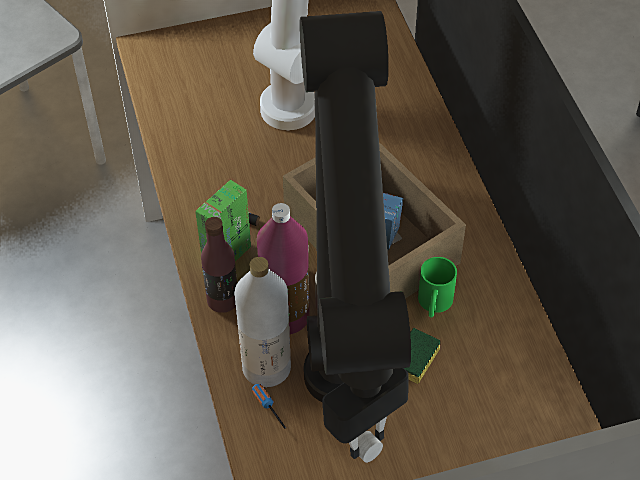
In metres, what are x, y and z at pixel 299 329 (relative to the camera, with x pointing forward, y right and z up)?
(2.260, -0.038, -0.165)

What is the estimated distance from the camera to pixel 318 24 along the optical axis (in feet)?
5.020

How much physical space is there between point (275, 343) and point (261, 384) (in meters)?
0.130

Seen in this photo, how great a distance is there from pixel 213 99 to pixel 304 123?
21.3 cm

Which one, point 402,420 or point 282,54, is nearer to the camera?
point 402,420

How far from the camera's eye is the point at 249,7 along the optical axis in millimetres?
2786

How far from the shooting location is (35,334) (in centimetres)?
305.3

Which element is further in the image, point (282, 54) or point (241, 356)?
point (282, 54)

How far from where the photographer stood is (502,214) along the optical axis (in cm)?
268.3

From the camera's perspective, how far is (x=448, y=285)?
7.298ft

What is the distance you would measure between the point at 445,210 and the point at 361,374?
2.658ft

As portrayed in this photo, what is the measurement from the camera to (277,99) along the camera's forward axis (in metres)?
2.536

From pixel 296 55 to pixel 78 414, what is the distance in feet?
3.500

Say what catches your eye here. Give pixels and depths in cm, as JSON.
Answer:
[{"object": "screwdriver", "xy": [265, 399], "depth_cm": 215.3}, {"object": "bottle", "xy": [288, 261], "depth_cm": 208.1}]

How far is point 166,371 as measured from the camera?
2.986 metres

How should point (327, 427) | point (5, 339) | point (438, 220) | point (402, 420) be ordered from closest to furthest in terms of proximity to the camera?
point (327, 427)
point (402, 420)
point (438, 220)
point (5, 339)

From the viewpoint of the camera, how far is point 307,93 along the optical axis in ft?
8.483

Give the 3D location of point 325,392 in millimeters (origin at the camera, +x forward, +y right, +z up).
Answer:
(2144, 10, -267)
